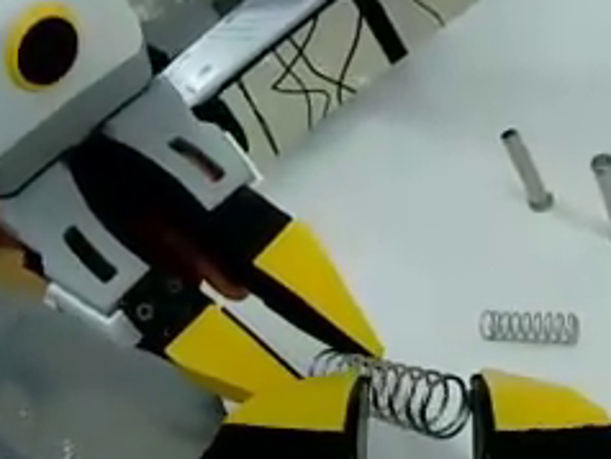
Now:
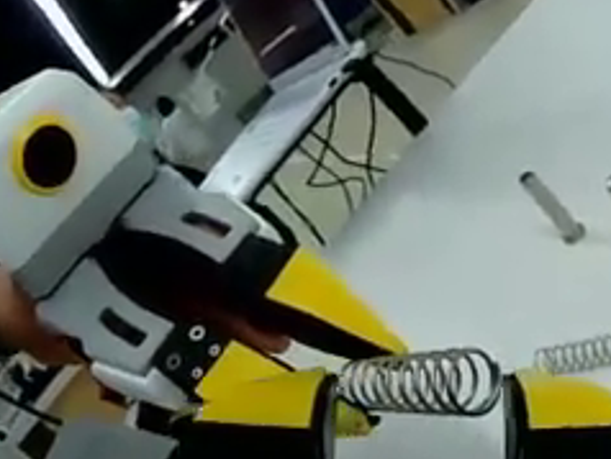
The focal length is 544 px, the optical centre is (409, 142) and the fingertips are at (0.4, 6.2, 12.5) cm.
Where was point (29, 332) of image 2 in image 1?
out of view
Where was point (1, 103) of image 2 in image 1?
out of view
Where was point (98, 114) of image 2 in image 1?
[108, 11]
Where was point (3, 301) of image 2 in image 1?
out of view
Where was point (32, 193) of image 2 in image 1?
[18, 87]
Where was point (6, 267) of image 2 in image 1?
out of view
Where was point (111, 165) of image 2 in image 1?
[108, 69]
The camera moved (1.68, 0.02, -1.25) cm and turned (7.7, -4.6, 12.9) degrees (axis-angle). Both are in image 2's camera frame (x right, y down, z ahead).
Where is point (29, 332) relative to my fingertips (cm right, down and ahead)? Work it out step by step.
Match in image 1: out of view, so can't triangulate
Estimated depth ≈ 20.3 cm
Right of the camera ≈ -18.2 cm
Down from the camera ≈ 9.1 cm
From the fingertips = (right, down, depth) − fingertips = (-18.2, 9.1, 20.3) − (0.4, 6.2, 12.5) = (-18.6, 2.9, 7.8) cm
Would the fingertips close on that exact spot? no
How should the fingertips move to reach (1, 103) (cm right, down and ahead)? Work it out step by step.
Match in image 1: out of view, so can't triangulate
Estimated depth ≈ 15.8 cm
Right of the camera ≈ -14.9 cm
Down from the camera ≈ -1.4 cm
From the fingertips = (right, down, depth) − fingertips = (-14.9, -1.4, 15.8) − (0.4, 6.2, 12.5) = (-15.3, -7.6, 3.3) cm
Would the fingertips close on that exact spot? no
